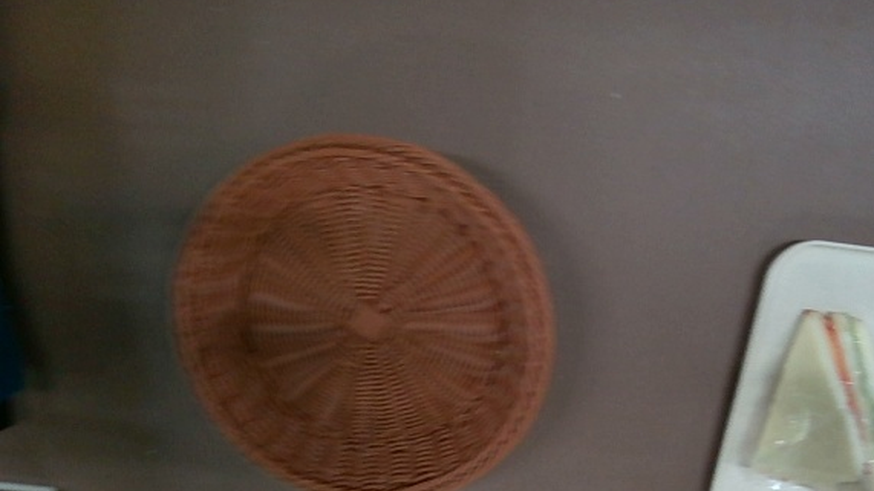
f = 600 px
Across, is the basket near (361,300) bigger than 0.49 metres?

nope

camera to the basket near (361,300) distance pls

48.2 centimetres

